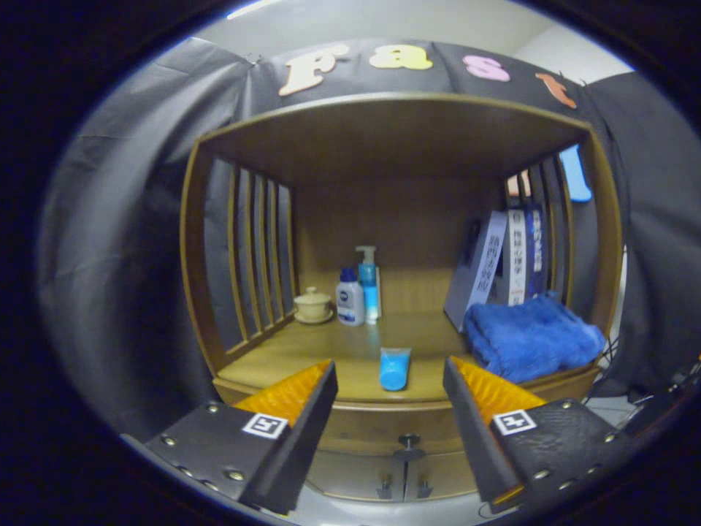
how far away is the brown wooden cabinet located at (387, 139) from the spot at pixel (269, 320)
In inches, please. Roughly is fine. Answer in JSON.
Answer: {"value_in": 17}
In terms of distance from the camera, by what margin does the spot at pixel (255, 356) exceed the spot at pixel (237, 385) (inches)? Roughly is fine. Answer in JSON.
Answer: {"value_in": 3}
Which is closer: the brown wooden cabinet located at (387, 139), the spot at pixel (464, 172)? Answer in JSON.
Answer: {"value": "brown wooden cabinet located at (387, 139)"}
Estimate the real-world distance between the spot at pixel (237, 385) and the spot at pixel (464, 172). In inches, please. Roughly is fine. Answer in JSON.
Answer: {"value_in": 24}
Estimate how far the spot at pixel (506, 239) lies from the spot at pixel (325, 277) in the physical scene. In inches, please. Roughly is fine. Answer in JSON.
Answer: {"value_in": 16}
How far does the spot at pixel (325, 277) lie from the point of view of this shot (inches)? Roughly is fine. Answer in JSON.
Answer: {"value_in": 23}
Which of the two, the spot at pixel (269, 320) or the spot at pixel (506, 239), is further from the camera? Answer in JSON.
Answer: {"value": "spot at pixel (269, 320)"}
